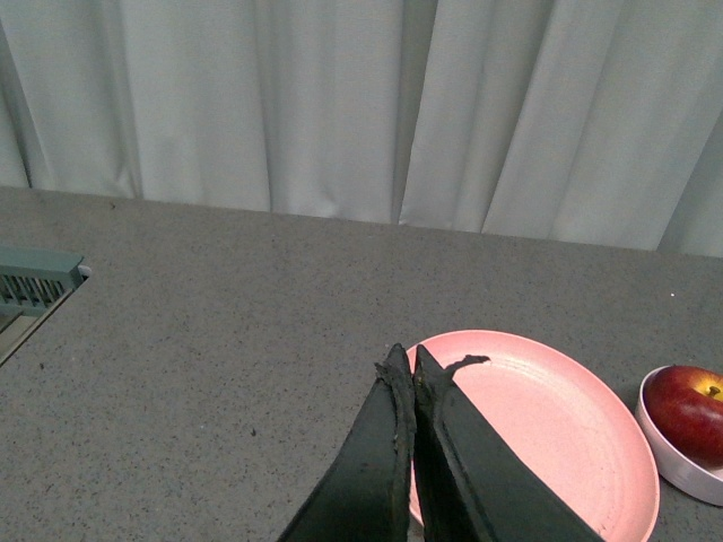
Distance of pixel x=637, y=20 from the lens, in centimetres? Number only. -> 51.7
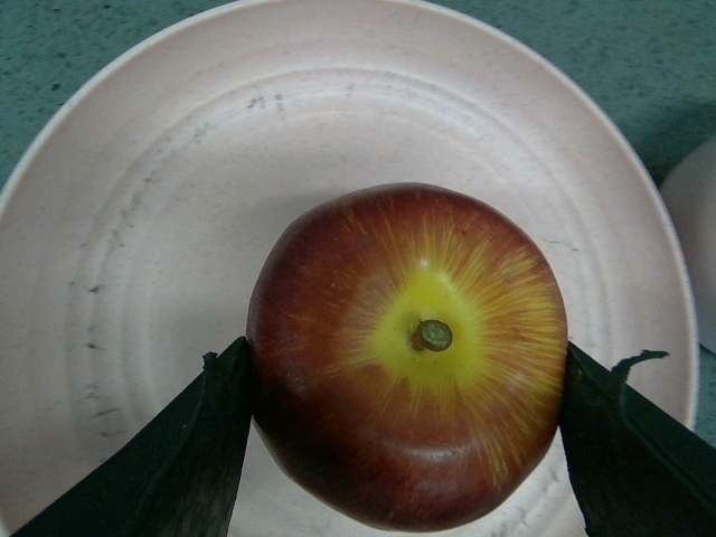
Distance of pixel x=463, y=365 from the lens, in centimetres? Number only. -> 8.7
